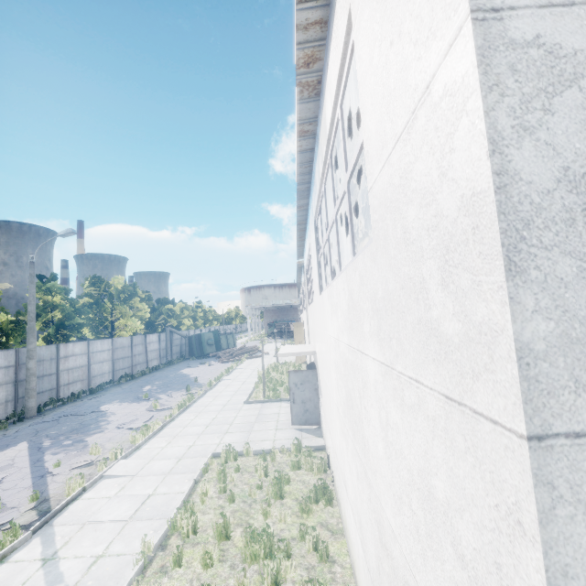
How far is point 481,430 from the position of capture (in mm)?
1074

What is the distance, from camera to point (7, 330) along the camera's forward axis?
64.8ft

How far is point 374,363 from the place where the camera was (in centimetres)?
257

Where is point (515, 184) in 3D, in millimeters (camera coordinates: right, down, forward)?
(697, -341, 920)

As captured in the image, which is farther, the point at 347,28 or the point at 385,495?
the point at 347,28

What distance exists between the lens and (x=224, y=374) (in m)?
24.1

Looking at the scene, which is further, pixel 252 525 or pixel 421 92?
pixel 252 525

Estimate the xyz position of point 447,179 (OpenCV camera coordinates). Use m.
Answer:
(0.62, -0.46, 1.18)

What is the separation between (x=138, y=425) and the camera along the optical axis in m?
13.2

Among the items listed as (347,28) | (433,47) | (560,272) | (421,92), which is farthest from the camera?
(347,28)

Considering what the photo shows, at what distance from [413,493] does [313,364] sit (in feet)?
39.9

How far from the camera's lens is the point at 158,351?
33594mm

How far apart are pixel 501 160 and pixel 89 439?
15.7m

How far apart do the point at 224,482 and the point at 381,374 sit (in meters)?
7.16

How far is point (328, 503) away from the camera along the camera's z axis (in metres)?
6.75

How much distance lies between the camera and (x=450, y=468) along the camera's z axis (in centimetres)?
132

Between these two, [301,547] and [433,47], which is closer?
[433,47]

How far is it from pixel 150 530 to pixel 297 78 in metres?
9.16

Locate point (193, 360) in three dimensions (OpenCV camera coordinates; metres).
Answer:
(-12.56, 8.51, 37.03)

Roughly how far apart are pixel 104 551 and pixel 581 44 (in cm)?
901

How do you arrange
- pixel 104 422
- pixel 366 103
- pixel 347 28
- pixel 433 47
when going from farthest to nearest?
pixel 104 422 > pixel 347 28 > pixel 366 103 > pixel 433 47

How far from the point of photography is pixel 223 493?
7.52m

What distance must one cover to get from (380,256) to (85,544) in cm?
834
